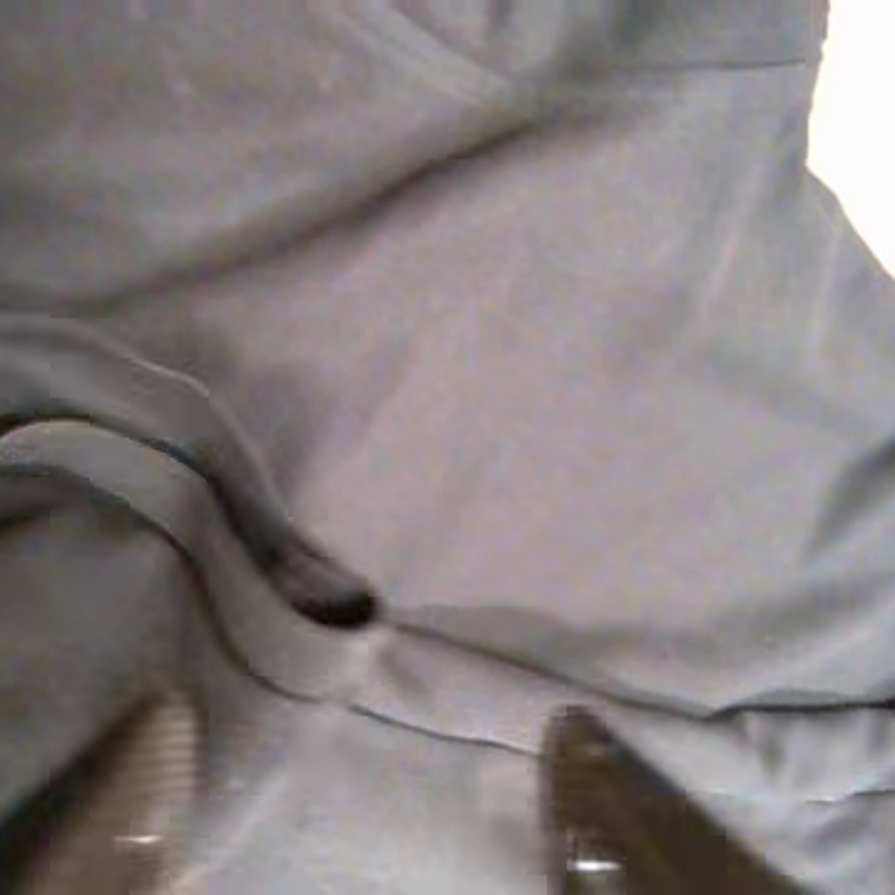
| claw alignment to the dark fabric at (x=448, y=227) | right by 2 cm and up by 4 cm |
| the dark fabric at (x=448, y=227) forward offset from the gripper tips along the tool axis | 11 cm |
